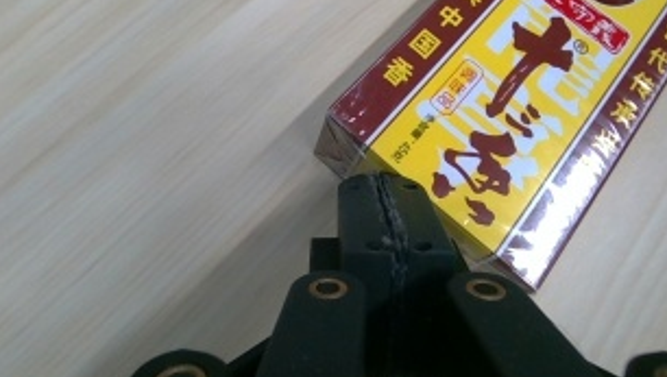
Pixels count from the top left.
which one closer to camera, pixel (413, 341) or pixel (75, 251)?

pixel (413, 341)

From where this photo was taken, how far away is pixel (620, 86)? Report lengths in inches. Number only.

5

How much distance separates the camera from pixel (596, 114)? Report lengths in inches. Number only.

5

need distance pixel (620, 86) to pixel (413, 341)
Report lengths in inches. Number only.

4

